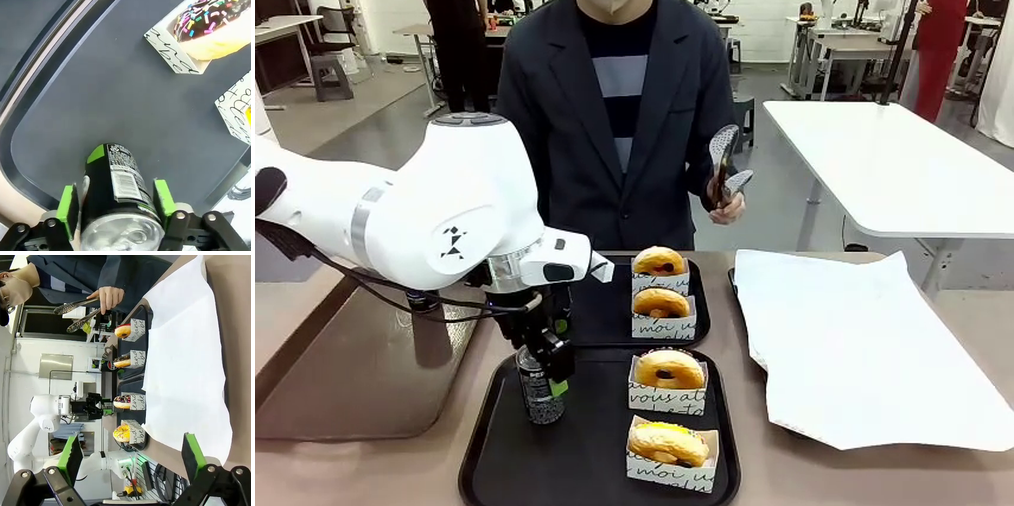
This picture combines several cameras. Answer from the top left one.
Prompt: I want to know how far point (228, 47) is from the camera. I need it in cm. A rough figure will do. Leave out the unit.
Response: 12

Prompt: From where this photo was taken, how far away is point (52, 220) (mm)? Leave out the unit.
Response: 92

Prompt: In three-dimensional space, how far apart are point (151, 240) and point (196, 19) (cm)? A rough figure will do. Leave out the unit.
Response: 15

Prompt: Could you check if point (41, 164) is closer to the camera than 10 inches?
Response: yes

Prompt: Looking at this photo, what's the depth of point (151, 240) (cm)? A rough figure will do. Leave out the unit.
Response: 10

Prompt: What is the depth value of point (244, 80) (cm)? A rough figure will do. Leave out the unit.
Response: 21

